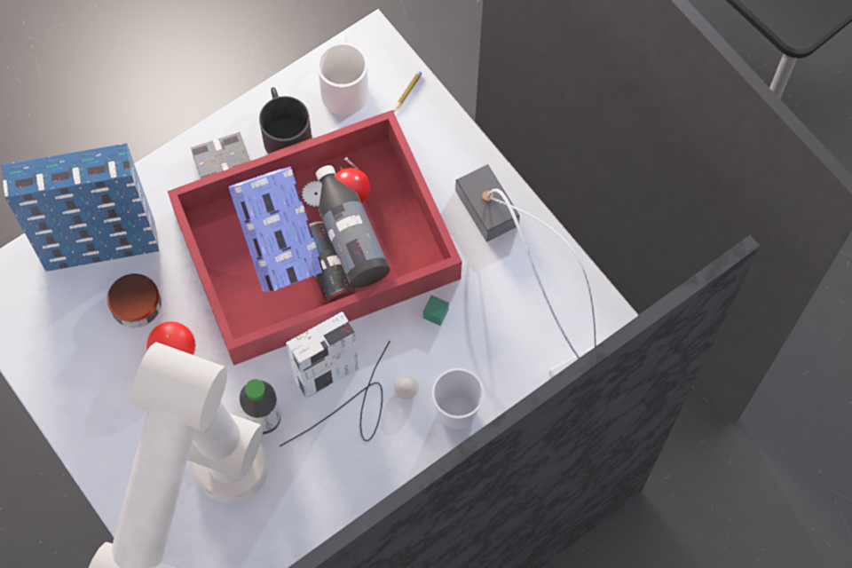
Going straight from the can seen at <332, 267> to the point at <143, 153> covers 1.1 meters.
The box seen at <323, 355> is at a depth of 2.5 meters.
Along the viewing axis, the point at <143, 153> lies beyond the can seen at <332, 267> by 0.9 meters.
The point at <144, 149> and the box seen at <323, 355> sit about 1.3 meters from each other.
The distance from the camera to the point at <402, 97> comes out to 2.8 meters.
The image puts the point at <453, 131> at a depth of 2.8 meters.
